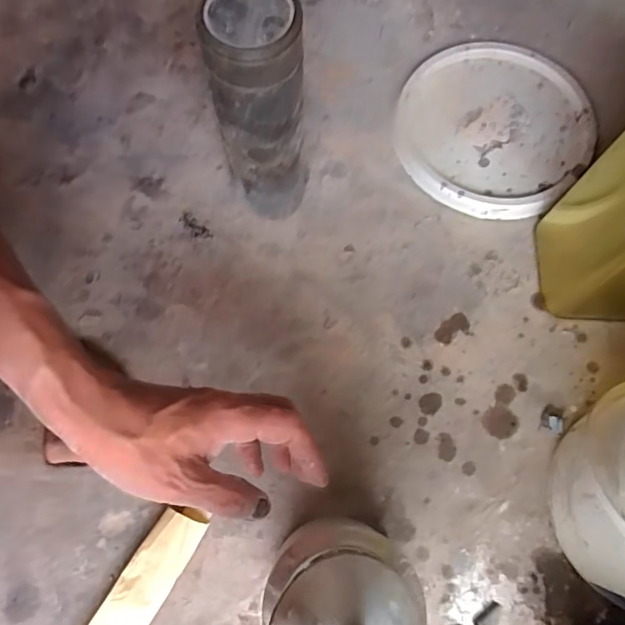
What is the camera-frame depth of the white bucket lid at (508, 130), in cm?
55.4
